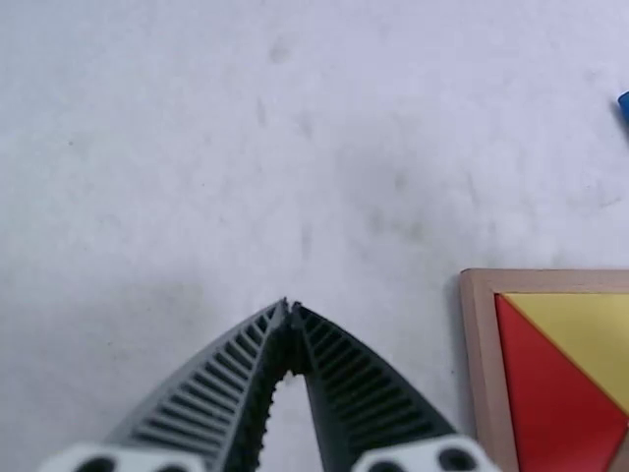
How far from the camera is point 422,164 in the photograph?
17.4 cm

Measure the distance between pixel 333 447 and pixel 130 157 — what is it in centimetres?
11.5

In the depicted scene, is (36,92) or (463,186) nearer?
(36,92)

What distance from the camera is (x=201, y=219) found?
0.153 meters

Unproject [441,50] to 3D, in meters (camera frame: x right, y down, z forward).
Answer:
(0.058, -0.076, 0.189)

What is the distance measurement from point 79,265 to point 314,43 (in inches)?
4.71

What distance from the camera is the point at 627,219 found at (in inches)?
7.28

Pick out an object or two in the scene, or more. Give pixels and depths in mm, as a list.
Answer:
- table (296,118): 169 mm

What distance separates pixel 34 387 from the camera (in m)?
0.132

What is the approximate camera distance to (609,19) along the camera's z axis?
210 mm

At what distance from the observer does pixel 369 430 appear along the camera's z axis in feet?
0.282

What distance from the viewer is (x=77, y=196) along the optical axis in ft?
0.483

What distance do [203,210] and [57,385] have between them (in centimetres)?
6.9

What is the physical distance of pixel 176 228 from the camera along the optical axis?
0.150 metres

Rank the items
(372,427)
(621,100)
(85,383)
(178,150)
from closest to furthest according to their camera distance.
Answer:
(372,427)
(85,383)
(178,150)
(621,100)

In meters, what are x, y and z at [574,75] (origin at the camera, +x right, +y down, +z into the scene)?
(0.120, -0.069, 0.198)

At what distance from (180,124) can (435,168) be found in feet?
0.320

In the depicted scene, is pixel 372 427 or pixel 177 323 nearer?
pixel 372 427
